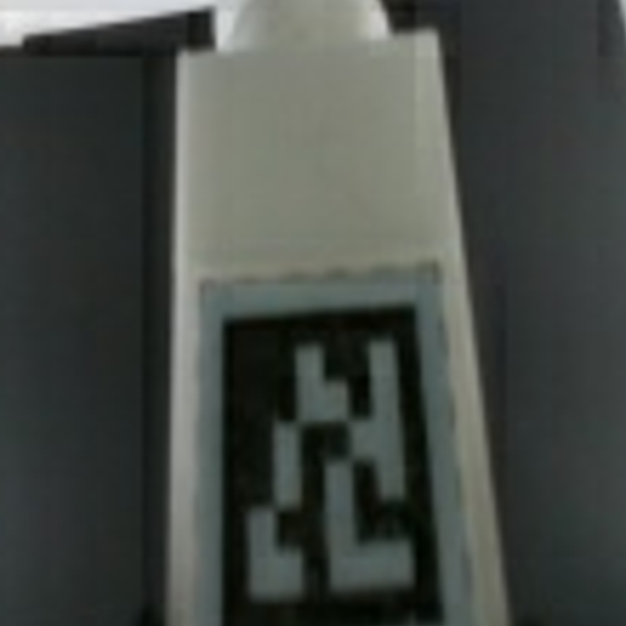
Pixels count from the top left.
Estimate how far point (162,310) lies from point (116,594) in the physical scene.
~10.6 cm
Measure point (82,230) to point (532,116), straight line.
~13.2 cm
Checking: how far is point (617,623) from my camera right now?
~41.1 cm
